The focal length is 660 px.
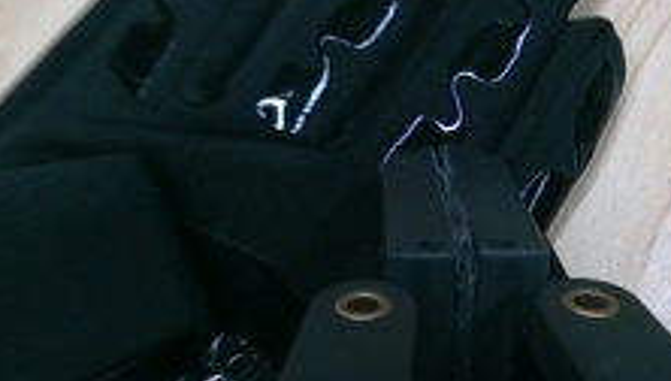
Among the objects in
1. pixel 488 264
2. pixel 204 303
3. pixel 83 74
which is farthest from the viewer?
pixel 83 74

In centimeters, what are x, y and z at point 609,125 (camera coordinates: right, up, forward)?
(5.3, 1.3, 12.4)

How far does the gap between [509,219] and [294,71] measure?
0.052 metres

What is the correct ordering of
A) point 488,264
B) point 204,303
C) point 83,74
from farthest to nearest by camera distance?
1. point 83,74
2. point 204,303
3. point 488,264

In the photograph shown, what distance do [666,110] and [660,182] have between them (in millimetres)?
16

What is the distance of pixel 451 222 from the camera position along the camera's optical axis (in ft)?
0.289

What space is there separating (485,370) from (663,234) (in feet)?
0.175

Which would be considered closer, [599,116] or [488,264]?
[488,264]

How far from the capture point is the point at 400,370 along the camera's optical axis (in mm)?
65

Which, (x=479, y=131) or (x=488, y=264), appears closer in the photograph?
(x=488, y=264)

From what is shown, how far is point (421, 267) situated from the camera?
0.082 metres

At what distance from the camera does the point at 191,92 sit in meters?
0.123

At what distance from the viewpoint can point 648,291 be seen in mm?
112

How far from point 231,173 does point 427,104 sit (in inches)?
1.43

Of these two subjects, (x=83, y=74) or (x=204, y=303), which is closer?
(x=204, y=303)

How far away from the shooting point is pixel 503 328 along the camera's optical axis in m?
0.083

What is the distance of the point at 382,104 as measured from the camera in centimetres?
11.7

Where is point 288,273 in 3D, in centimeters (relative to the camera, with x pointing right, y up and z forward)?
(-0.7, -1.3, 10.4)

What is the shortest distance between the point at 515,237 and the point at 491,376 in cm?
1.9

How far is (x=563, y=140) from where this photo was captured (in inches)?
4.66

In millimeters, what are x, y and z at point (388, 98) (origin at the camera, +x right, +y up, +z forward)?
(10, 16, 118)

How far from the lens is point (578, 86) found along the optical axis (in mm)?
122
